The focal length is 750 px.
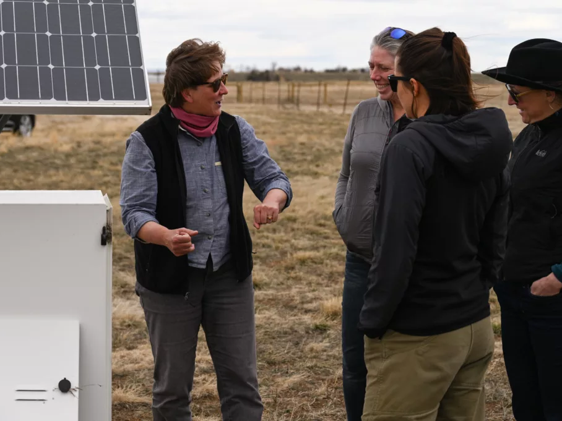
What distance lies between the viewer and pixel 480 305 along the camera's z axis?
2.16m

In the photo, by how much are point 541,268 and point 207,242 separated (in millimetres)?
1178

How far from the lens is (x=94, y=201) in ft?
8.53

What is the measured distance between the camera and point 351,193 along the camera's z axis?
2833mm

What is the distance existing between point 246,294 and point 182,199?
0.45m

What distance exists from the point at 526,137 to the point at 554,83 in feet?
0.98

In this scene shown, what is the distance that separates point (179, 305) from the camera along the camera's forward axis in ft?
8.80

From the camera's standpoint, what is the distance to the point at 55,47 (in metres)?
2.96

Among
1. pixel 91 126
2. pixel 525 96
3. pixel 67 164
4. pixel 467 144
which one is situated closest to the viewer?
pixel 467 144

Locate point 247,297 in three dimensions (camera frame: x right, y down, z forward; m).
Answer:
(-0.13, 0.32, 2.80)

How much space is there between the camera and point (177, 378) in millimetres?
2725

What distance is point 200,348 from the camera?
16.1ft

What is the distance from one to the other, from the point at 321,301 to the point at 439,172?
3.95 metres

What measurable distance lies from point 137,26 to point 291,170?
10455 mm

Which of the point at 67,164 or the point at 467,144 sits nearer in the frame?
the point at 467,144

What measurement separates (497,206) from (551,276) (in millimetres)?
507

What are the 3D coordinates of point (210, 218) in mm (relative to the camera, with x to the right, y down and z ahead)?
(-251, 28, 2659)

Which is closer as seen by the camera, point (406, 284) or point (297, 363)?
point (406, 284)

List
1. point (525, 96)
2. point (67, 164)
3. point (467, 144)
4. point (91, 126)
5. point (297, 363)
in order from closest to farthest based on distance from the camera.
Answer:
point (467, 144), point (525, 96), point (297, 363), point (67, 164), point (91, 126)

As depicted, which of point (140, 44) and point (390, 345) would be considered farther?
point (140, 44)

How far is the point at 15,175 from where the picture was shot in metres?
12.4

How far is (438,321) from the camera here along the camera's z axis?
6.75 feet

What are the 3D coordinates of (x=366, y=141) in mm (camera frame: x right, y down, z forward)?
(318, -259, 2816)
